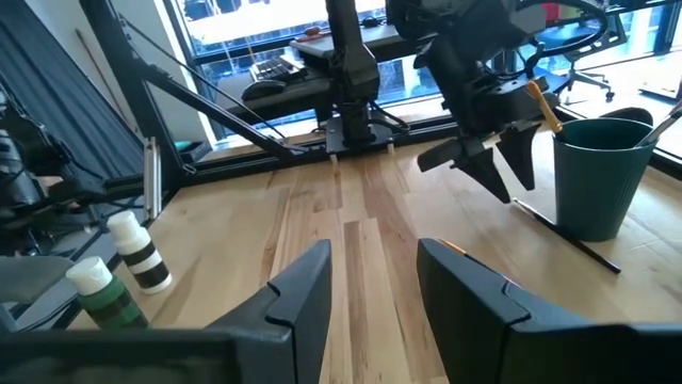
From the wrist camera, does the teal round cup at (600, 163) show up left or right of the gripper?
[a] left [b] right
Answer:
b
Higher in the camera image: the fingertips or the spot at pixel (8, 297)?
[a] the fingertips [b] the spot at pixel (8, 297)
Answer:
a
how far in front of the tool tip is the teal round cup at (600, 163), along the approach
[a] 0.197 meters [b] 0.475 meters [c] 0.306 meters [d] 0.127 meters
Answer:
a
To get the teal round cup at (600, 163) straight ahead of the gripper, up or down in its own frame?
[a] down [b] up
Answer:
a
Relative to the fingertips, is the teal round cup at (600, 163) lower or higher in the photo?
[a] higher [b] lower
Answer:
a
